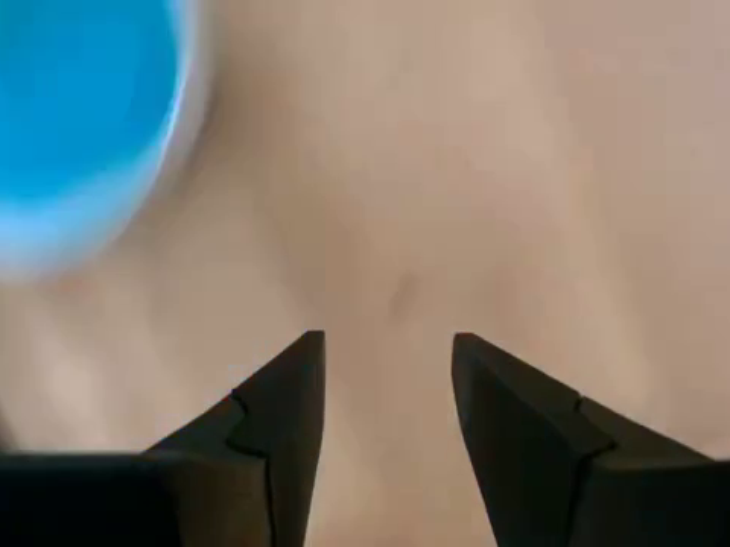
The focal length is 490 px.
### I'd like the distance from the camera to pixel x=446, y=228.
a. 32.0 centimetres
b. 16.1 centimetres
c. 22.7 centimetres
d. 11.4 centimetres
c

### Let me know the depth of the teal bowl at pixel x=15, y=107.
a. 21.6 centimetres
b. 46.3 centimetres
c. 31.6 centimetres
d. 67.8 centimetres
a

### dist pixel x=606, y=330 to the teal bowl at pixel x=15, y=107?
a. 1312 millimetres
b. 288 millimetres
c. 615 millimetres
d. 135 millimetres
b

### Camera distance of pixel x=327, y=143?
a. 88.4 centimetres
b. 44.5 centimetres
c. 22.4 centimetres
c

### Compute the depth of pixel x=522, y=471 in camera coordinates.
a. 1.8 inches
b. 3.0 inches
b

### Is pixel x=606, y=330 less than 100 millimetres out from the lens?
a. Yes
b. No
b

